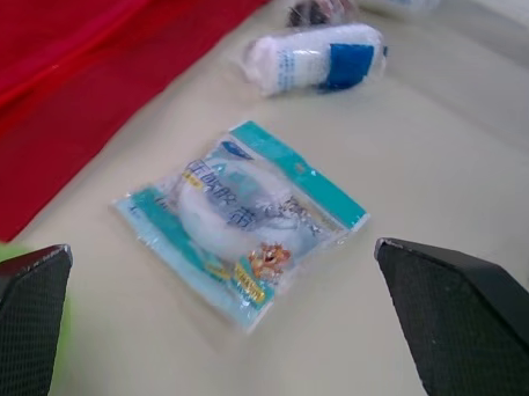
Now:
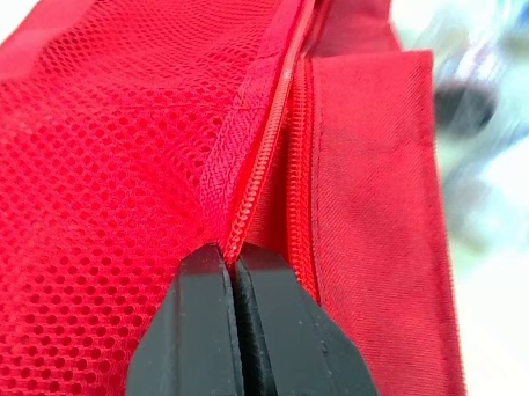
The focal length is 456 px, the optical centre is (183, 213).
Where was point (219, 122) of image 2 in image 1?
out of view
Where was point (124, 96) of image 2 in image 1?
out of view
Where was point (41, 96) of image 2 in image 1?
out of view
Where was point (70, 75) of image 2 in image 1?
out of view
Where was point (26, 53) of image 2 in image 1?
out of view
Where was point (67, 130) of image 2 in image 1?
out of view
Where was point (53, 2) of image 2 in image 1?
out of view
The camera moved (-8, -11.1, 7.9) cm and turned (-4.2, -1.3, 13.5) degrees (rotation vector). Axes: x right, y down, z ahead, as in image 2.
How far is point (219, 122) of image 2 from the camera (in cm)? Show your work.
In image 1: out of view, so can't triangulate
Estimated depth ≈ 12.5 cm
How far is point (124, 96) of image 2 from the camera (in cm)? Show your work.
In image 1: out of view, so can't triangulate
Estimated depth ≈ 14.3 cm
